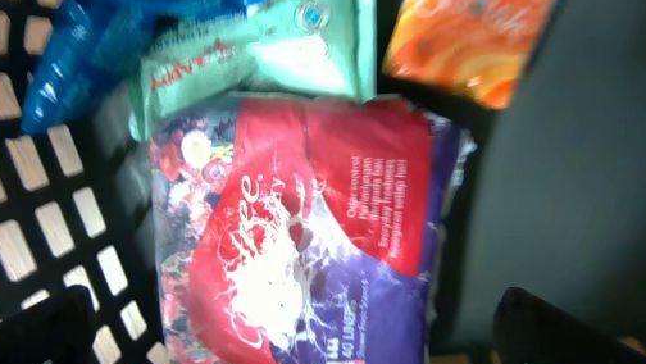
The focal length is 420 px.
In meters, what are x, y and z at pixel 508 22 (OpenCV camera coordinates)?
(0.070, -0.060, 0.159)

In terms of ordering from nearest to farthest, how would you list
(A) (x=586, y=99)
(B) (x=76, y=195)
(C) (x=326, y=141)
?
(C) (x=326, y=141) → (A) (x=586, y=99) → (B) (x=76, y=195)

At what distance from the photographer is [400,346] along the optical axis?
174 mm

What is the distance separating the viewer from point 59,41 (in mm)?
154

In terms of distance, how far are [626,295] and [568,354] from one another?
16.3 cm

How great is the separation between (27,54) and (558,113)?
25.0cm

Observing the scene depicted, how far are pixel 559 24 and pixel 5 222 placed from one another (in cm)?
25.5

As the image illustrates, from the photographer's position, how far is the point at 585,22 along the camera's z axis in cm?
17.9

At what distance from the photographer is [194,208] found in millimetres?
171

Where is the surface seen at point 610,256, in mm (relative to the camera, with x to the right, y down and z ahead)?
(132, 34, 202)

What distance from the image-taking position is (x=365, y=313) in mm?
170

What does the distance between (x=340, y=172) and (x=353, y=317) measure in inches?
2.35

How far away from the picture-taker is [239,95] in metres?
0.175

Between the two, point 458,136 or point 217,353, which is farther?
point 217,353

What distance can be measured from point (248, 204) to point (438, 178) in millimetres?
74

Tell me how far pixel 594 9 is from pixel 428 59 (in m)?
0.075

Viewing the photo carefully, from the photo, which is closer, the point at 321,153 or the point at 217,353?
the point at 321,153

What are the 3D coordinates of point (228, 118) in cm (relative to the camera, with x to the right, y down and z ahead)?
(-3.8, -2.5, 16.4)

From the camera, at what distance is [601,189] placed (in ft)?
0.642

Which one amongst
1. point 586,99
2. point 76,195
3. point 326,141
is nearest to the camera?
point 326,141

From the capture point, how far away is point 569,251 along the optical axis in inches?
8.04

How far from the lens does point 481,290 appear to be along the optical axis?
0.215 meters

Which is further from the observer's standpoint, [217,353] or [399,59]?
[217,353]
